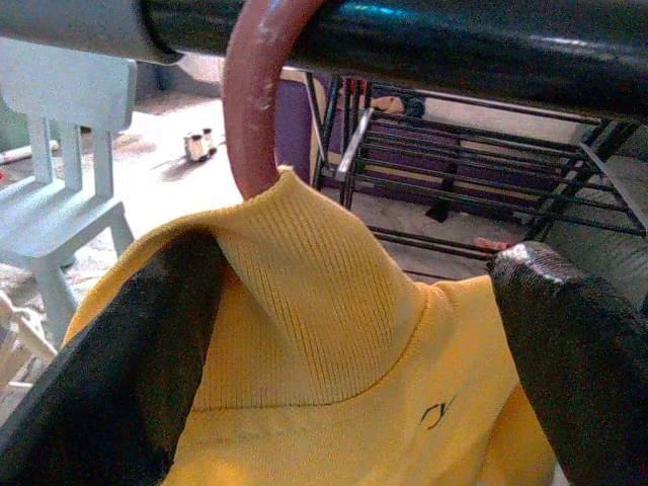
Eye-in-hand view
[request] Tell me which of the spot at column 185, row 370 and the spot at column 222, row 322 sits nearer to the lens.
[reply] the spot at column 185, row 370
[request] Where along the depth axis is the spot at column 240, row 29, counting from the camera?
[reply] 67 mm
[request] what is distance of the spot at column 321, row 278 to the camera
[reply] 82 mm
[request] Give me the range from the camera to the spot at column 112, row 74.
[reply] 844 mm
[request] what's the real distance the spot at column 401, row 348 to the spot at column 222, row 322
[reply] 49 mm
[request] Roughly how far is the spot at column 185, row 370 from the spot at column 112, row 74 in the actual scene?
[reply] 949 mm
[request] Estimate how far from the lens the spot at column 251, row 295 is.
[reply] 95 mm
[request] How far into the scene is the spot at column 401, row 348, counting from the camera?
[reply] 111 mm
